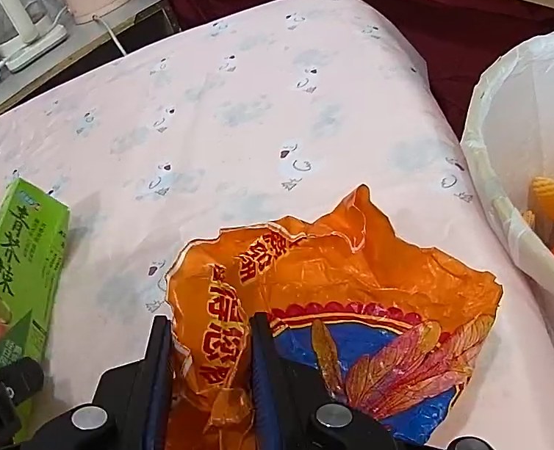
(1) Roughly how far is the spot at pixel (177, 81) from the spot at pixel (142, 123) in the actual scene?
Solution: Around 6.0 centimeters
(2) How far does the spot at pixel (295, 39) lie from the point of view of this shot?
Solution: Around 37.4 centimeters
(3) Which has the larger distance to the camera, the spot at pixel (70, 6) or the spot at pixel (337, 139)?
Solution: The spot at pixel (70, 6)
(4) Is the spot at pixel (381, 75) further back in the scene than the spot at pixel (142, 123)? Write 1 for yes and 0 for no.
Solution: 0
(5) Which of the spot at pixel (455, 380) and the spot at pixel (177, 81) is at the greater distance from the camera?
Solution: The spot at pixel (177, 81)
